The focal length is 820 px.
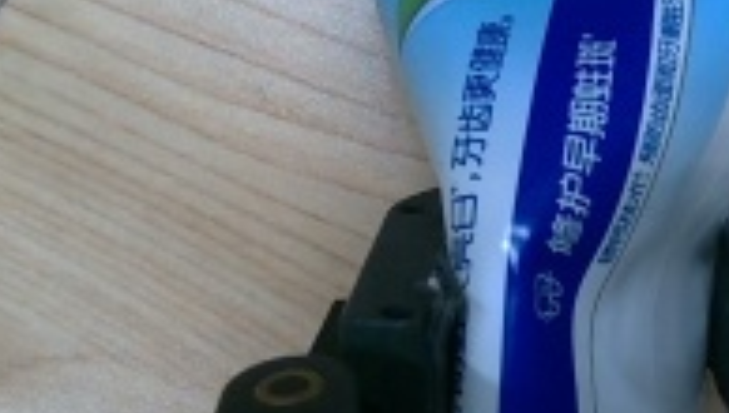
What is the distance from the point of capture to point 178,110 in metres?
0.12

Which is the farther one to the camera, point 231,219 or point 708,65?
point 231,219

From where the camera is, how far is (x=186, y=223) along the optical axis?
120 mm

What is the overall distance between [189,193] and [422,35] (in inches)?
1.92

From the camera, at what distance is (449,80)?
82mm

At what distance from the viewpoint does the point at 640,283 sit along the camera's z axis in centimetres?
7.7

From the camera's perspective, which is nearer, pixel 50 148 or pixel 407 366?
pixel 407 366

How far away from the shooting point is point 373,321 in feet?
0.23

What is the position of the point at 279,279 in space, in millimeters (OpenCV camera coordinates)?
(-11, 10, 117)

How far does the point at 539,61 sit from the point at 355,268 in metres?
0.05

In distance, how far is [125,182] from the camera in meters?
0.12

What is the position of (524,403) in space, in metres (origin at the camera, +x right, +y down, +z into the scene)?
(0.015, 0.018, 0.074)

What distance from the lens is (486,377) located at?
0.07 meters

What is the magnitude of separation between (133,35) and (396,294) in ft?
0.23

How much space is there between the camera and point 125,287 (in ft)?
0.39

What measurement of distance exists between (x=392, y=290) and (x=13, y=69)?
77 millimetres

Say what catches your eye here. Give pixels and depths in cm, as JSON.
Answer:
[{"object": "toothpaste tube", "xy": [580, 99], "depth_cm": 7.6}]
